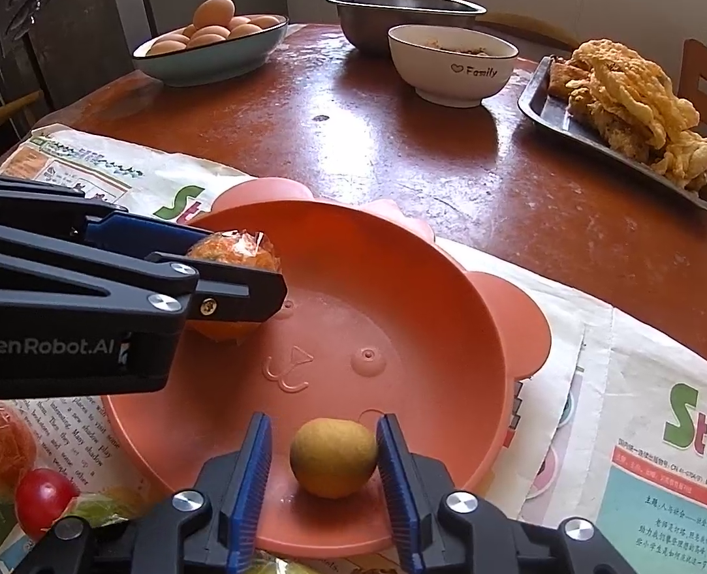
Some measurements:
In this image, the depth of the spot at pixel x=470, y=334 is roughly 14.0 cm.
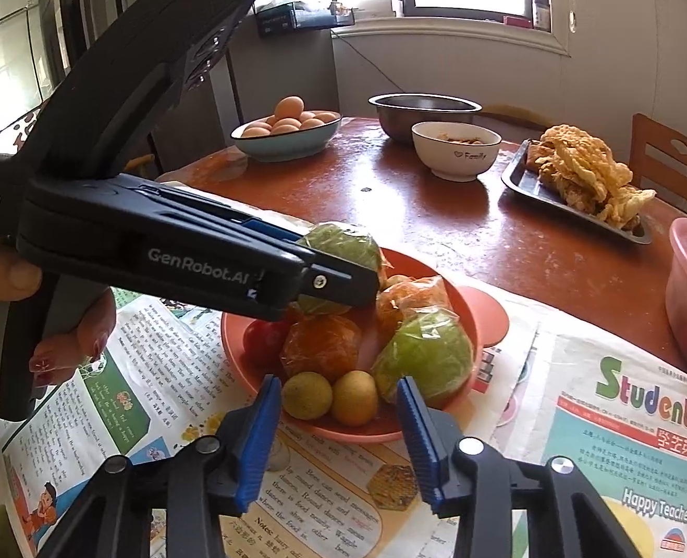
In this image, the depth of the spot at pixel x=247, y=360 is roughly 16.8 cm.
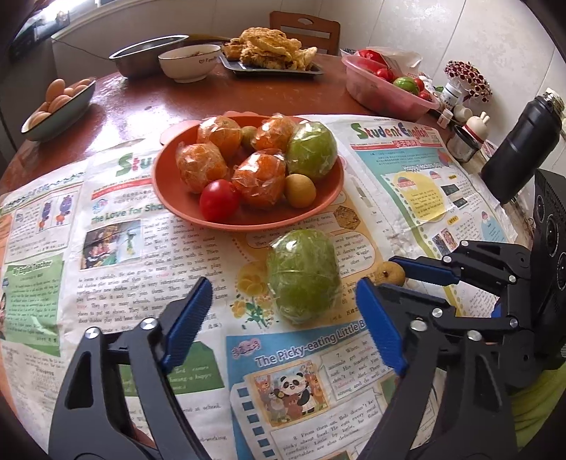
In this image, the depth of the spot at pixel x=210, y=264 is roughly 14.0 cm.
